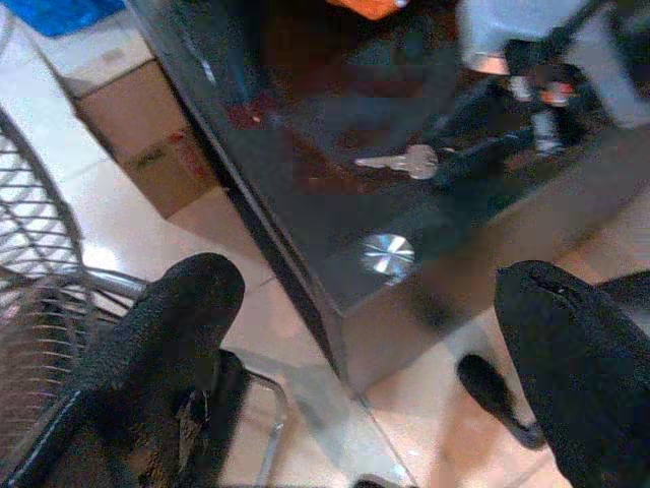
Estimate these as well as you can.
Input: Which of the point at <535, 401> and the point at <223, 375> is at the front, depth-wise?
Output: point at <535, 401>
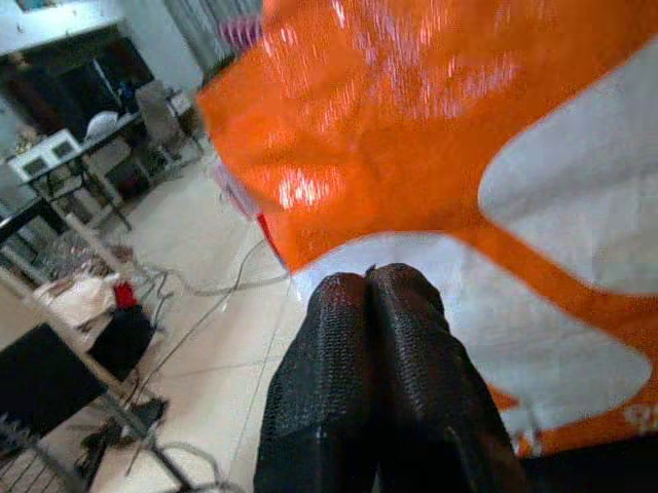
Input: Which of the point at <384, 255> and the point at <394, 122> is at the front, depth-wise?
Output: point at <394, 122>
